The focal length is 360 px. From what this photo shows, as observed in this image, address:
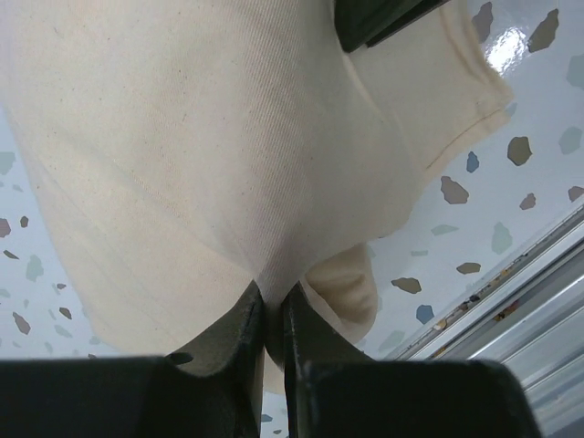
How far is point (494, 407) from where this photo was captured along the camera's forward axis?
0.031 m

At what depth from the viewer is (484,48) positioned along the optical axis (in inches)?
6.99

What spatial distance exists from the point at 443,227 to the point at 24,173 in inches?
11.12

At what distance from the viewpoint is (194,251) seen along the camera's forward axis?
6.11 inches

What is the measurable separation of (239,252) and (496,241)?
16.3 centimetres

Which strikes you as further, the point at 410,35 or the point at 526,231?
the point at 526,231

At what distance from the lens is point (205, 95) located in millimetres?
119

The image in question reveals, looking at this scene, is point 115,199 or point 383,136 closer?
point 115,199

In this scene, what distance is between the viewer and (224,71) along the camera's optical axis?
111mm

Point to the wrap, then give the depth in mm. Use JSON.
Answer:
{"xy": [274, 182], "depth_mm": 116}

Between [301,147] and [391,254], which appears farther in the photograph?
[391,254]

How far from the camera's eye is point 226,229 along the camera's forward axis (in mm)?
133

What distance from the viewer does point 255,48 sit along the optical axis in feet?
0.340

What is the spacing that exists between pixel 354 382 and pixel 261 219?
85 millimetres

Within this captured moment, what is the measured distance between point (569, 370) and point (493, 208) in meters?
0.130

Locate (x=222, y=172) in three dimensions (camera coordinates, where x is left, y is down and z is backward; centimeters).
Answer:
(2.7, -1.7, -12.5)

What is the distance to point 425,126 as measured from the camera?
0.193 m

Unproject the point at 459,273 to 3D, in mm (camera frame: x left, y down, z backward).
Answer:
(-103, 33, -225)
